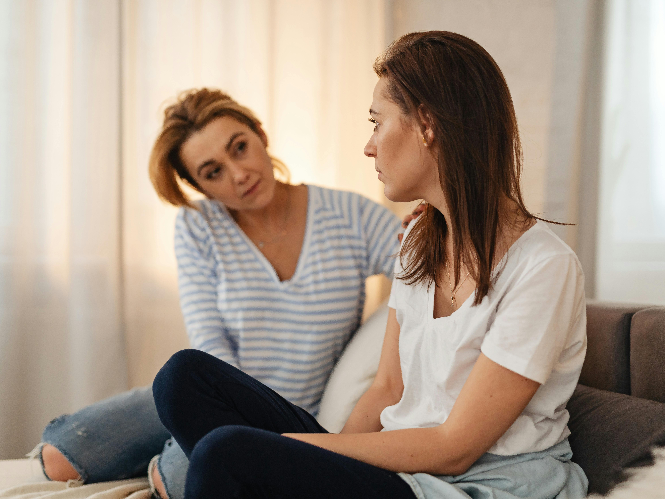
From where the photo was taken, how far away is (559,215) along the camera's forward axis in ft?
5.39

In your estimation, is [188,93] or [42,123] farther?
[42,123]

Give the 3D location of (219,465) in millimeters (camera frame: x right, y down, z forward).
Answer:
(-143, 274, 671)

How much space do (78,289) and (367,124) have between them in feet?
4.18

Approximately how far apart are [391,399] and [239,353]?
1.87ft

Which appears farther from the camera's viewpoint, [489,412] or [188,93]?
[188,93]

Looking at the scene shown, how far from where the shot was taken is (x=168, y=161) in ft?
5.15

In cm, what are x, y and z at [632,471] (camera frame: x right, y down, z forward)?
(43, 32, 73)

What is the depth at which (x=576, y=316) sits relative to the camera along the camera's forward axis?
76cm

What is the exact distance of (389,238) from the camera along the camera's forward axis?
1.54 metres

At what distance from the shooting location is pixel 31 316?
191 cm

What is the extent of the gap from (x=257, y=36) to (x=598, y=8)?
3.95 feet

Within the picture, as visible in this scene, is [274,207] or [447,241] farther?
[274,207]

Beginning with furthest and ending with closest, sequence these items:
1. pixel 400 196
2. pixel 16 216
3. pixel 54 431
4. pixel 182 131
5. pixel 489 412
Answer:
1. pixel 16 216
2. pixel 182 131
3. pixel 54 431
4. pixel 400 196
5. pixel 489 412

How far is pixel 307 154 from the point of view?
6.97 feet

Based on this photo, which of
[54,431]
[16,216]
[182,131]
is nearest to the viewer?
[54,431]

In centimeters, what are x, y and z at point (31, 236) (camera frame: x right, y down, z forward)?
(-107, -5, 189)

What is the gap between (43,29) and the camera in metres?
1.90

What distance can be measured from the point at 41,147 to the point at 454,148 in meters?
1.66

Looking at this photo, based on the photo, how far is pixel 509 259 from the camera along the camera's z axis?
31.3 inches

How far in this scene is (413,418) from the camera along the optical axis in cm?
89

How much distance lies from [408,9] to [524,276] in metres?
1.74

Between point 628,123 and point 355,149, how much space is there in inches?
40.4
